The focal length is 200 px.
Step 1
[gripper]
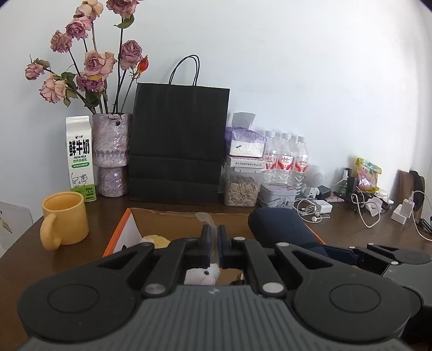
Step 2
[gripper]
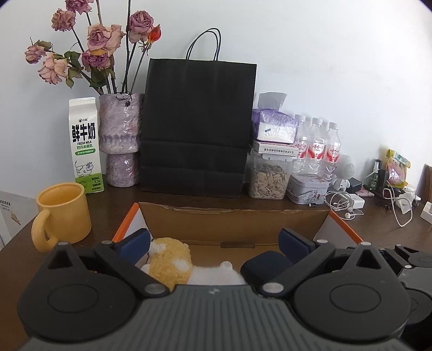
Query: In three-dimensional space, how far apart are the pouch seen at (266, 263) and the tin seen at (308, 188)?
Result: distance from the pouch seen at (266, 263) to the tin seen at (308, 188) is roughly 0.328 m
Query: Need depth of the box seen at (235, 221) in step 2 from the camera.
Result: Relative to the camera, the box seen at (235, 221) in step 2 sits at a depth of 0.307 m.
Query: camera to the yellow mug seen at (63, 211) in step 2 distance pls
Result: The z-distance from the camera to the yellow mug seen at (63, 211) in step 2 is 0.243 m.
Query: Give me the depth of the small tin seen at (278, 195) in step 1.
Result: The z-distance from the camera to the small tin seen at (278, 195) in step 1 is 0.576 m.
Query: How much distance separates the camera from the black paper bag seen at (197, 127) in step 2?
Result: The estimated depth of the black paper bag seen at (197, 127) in step 2 from the camera is 0.449 m.
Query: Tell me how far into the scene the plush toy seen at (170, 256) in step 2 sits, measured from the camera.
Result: The distance from the camera to the plush toy seen at (170, 256) in step 2 is 0.209 m.
